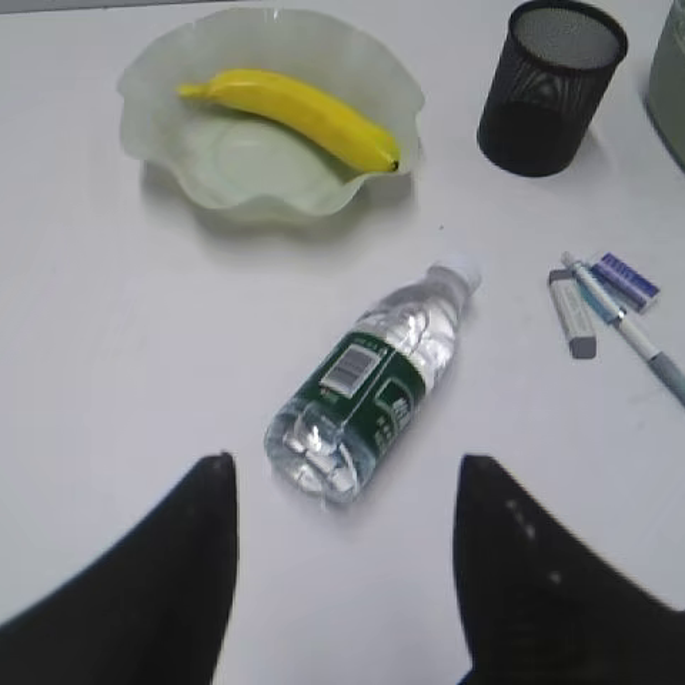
**In this wrist photo, which way must the white cap at (454, 263) be shifted sideways to sit at the horizontal centre?**
Left

**Do you think the bottle is too wide for the gripper fingers if they open to 100 millimeters? Write 1 for yes and 0 for no.**
0

**relative to the bottle, is the white cap at (454, 263) left or right in the picture?**
Right

**Across the image, toward the eraser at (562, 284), which way does the white cap at (454, 263) need to go? Left or right?**
Right

**From the bottle, is the white cap at (454, 263) down or up in the frame?**
Up

**Horizontally in the photo, is the path from the yellow banana to the eraser to the right or to the left?**
Right

**Should the eraser go down or up in the frame in order to reach the yellow banana?**
Up

**quick depth q: does the bottle need to go farther from the cam or closer to the cam to get to the yellow banana?**
Farther

